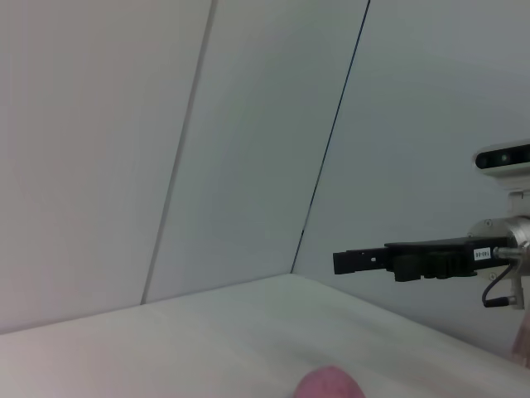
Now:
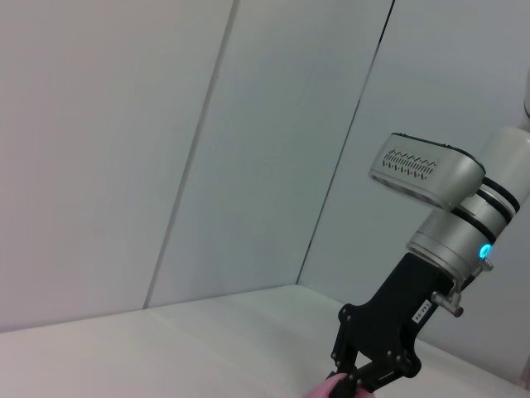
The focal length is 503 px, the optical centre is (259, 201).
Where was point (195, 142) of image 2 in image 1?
[182, 141]
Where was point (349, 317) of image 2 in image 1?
moved
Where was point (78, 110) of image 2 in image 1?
[65, 118]
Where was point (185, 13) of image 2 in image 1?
[164, 18]
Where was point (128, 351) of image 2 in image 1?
[128, 346]
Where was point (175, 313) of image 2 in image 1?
[173, 306]
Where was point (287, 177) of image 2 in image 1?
[276, 170]
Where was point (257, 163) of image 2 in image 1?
[245, 158]
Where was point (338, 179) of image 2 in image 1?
[326, 169]
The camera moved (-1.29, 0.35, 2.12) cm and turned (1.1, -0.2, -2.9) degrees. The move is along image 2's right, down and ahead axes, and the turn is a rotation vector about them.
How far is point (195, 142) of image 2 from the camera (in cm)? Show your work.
In image 1: (182, 141)
Lens distortion: small
Corrected for the turn = (182, 141) rotated by (-1.1, 0.2, 2.9) degrees = (187, 147)
Parallax in x = 187 - 195 = -8 px, too small to triangulate
Estimated depth ≈ 57.8 cm
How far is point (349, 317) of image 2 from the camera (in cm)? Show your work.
In image 1: it moved, so can't triangulate
Estimated depth ≈ 43.2 cm
